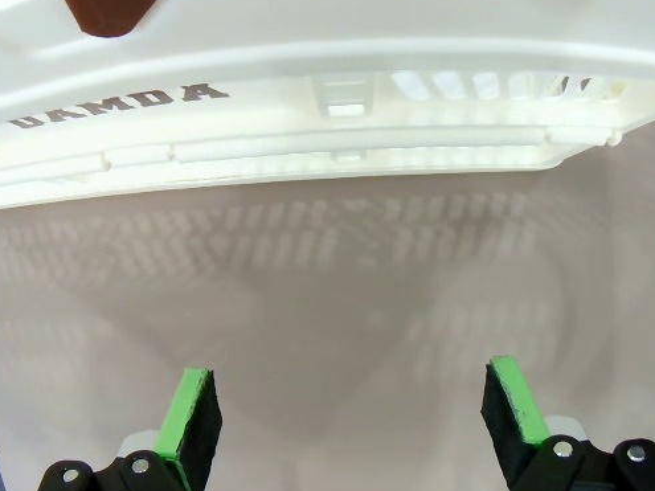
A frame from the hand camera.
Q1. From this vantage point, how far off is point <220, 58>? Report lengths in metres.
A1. 0.081

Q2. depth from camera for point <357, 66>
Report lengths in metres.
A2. 0.085

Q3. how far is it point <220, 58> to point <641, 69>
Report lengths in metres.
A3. 0.083

